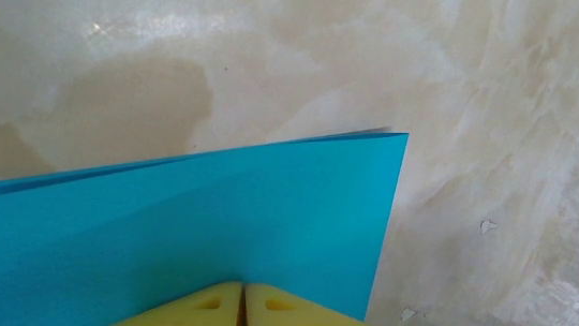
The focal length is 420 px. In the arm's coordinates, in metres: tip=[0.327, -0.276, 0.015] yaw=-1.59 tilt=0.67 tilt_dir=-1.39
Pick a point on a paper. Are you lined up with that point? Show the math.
Paper: pixel (32, 269)
Spot straight below the gripper: (240, 301)
Gap right in the picture ~ -0.039 m
Gap up in the picture ~ 0.025 m
Picture right, in the arm's axes = (cos(yaw), sin(yaw)) = (cos(-1.59), sin(-1.59)) = (-0.019, -1.000)
Picture up, in the arm's axes = (-sin(yaw), cos(yaw)) = (1.000, -0.019)
Move = gap right * picture right + gap up * picture up = -0.039 * (-0.019, -1.000) + 0.025 * (1.000, -0.019) = (0.026, 0.039) m
New position = tip + move = (0.327, -0.276) + (0.026, 0.039) = (0.353, -0.237) m
Length of the move = sqrt(0.026**2 + 0.039**2) = 0.047 m
Lined up (within 0.02 m)? 0.047 >= 0.02, so no
